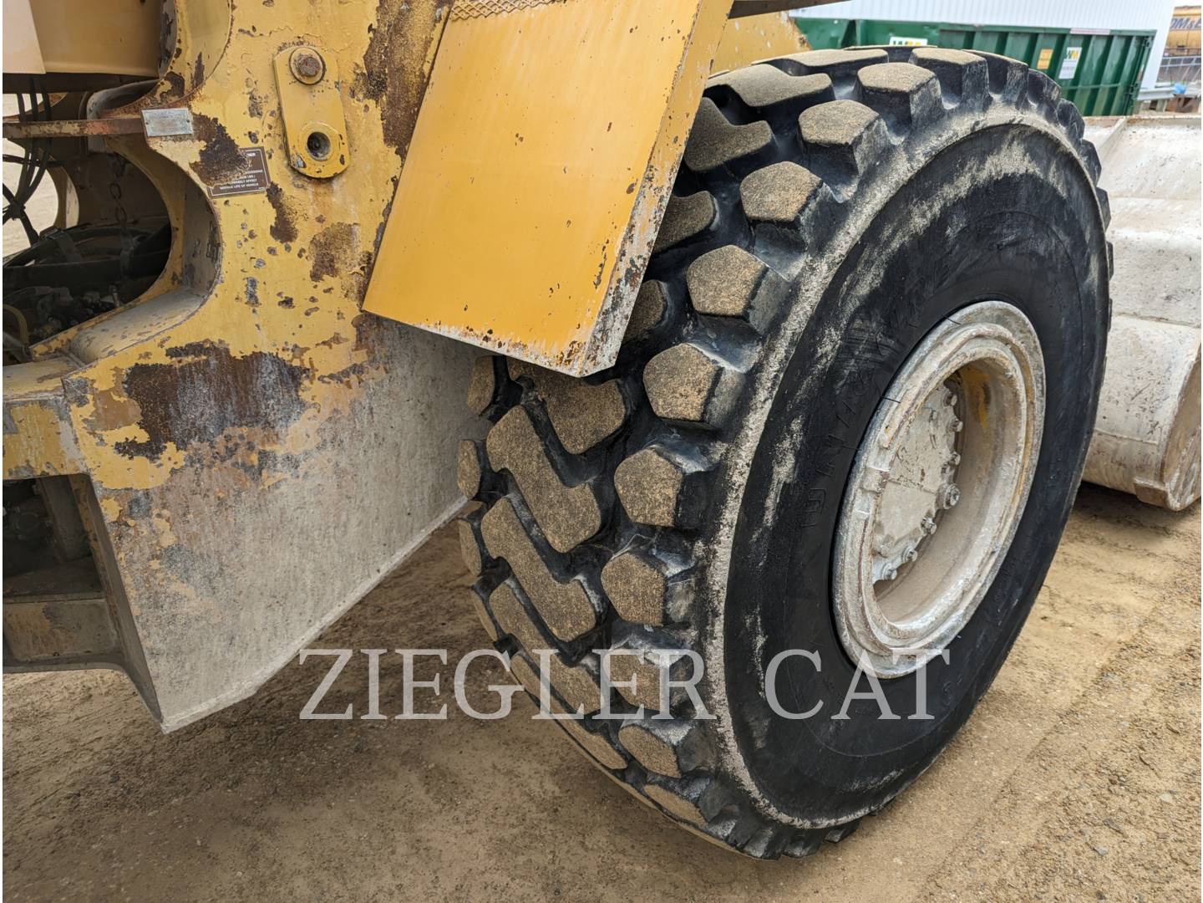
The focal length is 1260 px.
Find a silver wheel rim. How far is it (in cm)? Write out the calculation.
Location: (937, 489)
Edge pixels: (872, 670), (1006, 305)
Span in pixels = √((1006 − 872)² + (670 − 305)²) = 389 px
Physical span ≈ 82.3 cm
Depth = focal length × physical span / span in pixels = 1260 × 82.3 / 389 = 266.6 cm
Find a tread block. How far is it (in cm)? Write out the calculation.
Location: (543, 483)
Edge pixels: (498, 420), (584, 541)
Span in pixels = √((584 − 498)² + (541 − 420)²) = 148 px
Physical span ≈ 25.0 cm
Depth = focal length × physical span / span in pixels = 1260 × 25.0 / 148 = 212.8 cm
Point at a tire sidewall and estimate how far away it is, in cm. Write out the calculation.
Location: (829, 431)
Edge pixels: (781, 812), (1022, 128)
Span in pixels = √((1022 − 781)² + (812 − 128)²) = 725 px
Physical span ≈ 131.7 cm
Depth = focal length × physical span / span in pixels = 1260 × 131.7 / 725 = 228.9 cm
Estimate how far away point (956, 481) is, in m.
2.798
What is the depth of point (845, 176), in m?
2.020
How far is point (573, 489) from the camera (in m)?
2.075
